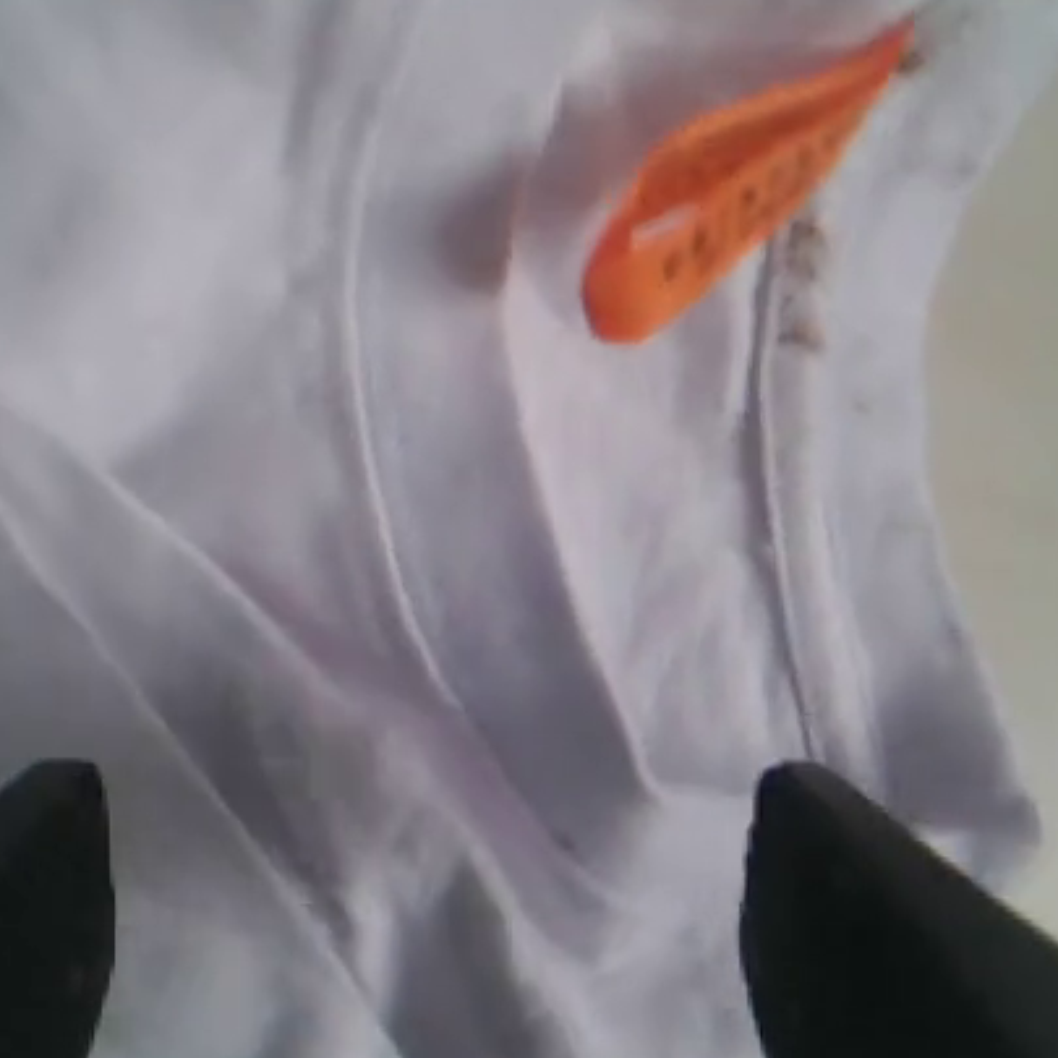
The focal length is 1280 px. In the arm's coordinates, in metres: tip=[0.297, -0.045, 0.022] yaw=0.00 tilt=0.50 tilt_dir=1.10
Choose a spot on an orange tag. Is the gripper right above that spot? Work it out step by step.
Orange tag: at (717, 189)
Spot straight below the gripper: (375, 813)
Gap right in the image ≈ 0.030 m
Gap up in the image ≈ 0.068 m
Image right, in the arm's axes = (cos(yaw), sin(yaw)) = (cos(0.00), sin(0.00)) = (1.000, 0.000)
Image up, in the arm's axes = (-sin(yaw), cos(yaw)) = (0.000, 1.000)
Move = gap right · image right + gap up · image up = 0.030 · (1.000, 0.000) + 0.068 · (0.000, 1.000) = (0.030, 0.068) m
Goal = tip + move = (0.297, -0.045) + (0.030, 0.068) = (0.327, 0.023) m
Distance to move = √(0.030² + 0.068²) = 0.074 m
Lined up (within 0.02 m)? 0.074 ≥ 0.02, so no
